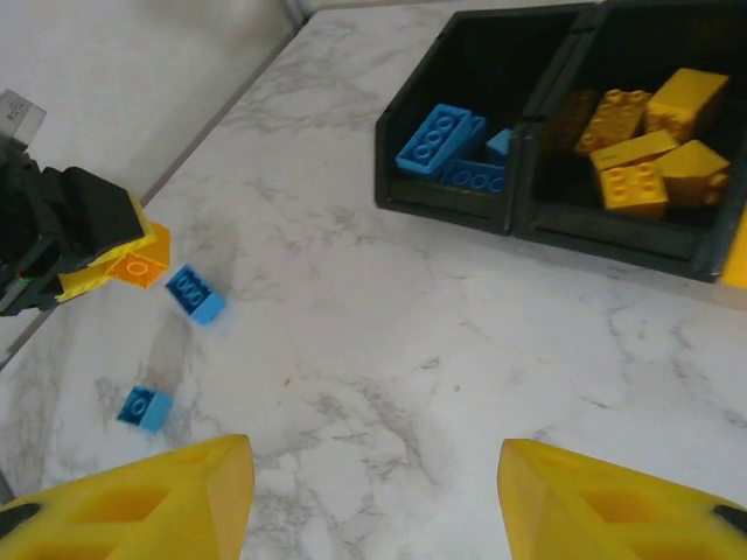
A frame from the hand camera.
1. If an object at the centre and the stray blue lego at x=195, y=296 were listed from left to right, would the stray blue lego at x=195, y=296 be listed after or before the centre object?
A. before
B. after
A
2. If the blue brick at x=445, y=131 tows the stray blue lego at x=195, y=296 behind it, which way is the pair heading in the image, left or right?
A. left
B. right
B
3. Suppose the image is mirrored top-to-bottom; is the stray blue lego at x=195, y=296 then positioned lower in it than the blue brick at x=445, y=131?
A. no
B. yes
A
